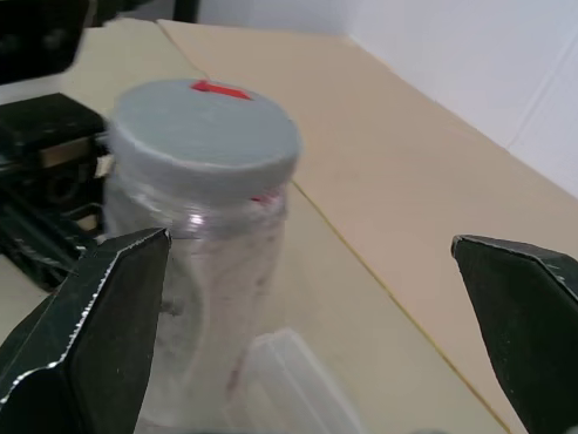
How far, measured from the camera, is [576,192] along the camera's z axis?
62.5cm

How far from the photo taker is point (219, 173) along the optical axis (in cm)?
10.9

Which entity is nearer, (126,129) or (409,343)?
(126,129)

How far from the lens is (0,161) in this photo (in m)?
0.157

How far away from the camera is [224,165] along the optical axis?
0.109m

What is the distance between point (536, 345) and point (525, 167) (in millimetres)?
674

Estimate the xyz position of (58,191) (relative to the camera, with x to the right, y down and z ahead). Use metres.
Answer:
(-0.088, -0.010, 0.173)

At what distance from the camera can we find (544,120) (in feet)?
2.128

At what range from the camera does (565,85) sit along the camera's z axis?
62.1cm

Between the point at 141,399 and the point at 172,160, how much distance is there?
5.2 centimetres

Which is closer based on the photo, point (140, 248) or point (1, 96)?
point (140, 248)

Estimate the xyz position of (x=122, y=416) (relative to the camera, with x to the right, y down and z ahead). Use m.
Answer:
(-0.026, 0.032, 0.073)

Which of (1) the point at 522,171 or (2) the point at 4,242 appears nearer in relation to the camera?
(2) the point at 4,242

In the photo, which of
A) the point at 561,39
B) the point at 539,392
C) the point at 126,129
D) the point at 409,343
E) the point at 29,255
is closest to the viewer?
the point at 539,392

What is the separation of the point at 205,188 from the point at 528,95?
2.238 ft

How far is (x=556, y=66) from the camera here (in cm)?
62.8

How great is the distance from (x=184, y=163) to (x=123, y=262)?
0.038 metres

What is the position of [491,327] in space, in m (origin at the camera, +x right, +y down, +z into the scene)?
(0.039, 0.021, 0.089)

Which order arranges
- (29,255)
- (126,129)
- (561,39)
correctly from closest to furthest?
(126,129)
(29,255)
(561,39)

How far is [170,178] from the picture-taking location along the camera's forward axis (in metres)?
0.110

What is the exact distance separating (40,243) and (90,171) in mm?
34

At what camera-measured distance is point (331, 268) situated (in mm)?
373

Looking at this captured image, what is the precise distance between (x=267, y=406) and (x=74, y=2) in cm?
21.1
